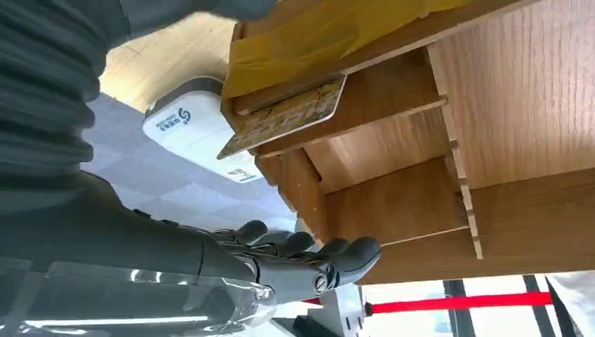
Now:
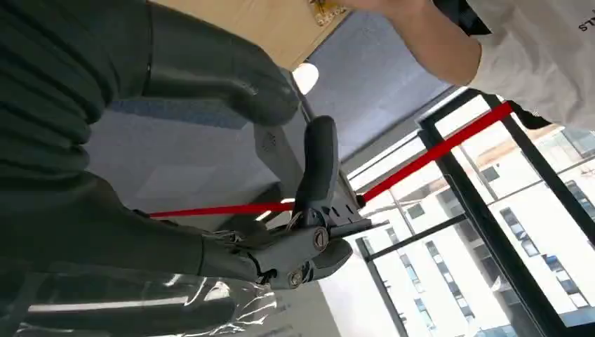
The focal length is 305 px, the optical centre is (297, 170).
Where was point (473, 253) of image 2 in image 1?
out of view
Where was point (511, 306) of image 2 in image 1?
out of view
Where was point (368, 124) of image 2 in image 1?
hidden
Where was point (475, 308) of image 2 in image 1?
out of view
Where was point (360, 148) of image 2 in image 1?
hidden
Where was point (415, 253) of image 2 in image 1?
out of view
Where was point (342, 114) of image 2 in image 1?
hidden
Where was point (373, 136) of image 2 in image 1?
hidden
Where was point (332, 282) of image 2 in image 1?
out of view
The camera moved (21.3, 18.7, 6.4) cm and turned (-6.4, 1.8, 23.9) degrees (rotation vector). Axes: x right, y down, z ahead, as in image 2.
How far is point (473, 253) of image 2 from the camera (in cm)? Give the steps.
Match in image 1: out of view, so can't triangulate
Depth by eye ≈ 316.6 cm
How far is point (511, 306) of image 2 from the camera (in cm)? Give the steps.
Match in image 1: out of view, so can't triangulate
Depth by eye ≈ 294.7 cm
